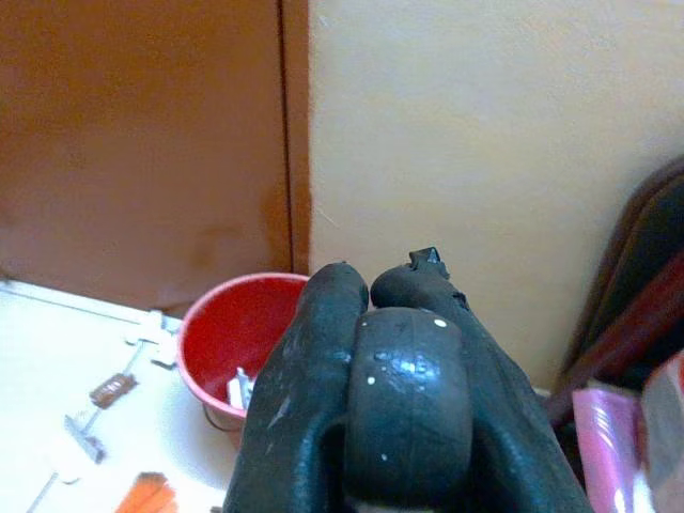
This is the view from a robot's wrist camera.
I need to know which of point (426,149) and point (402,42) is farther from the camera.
point (426,149)
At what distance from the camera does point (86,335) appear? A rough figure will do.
98 centimetres
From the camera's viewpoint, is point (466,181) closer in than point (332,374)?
no
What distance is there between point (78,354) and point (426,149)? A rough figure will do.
86 centimetres
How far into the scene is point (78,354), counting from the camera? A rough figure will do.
95 centimetres
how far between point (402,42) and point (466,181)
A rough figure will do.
20 centimetres
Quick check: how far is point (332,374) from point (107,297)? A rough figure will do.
111 centimetres
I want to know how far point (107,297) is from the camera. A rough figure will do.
102 centimetres
